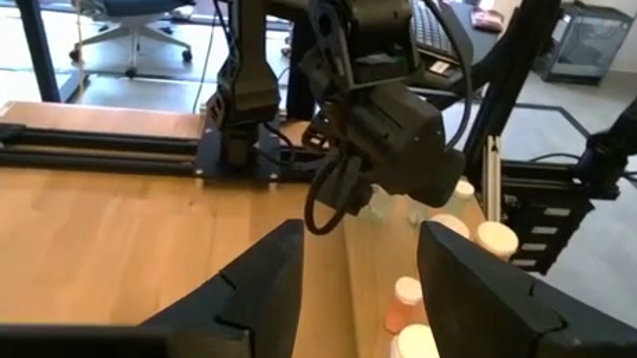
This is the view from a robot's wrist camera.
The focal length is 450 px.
Of pixel x=543, y=208 and pixel x=39, y=249, nearest the camera position is pixel x=39, y=249.
Of pixel x=478, y=251 and pixel x=324, y=357, nearest the camera position is pixel x=478, y=251.
Of pixel x=207, y=240 and pixel x=60, y=65, nearest the camera position is pixel x=207, y=240.
